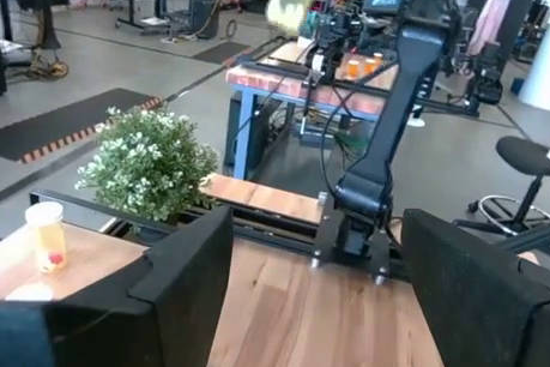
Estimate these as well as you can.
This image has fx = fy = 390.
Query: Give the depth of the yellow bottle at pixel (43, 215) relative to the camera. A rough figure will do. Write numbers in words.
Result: Thirty-three centimetres
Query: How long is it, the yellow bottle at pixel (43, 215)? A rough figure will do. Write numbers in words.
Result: Six centimetres
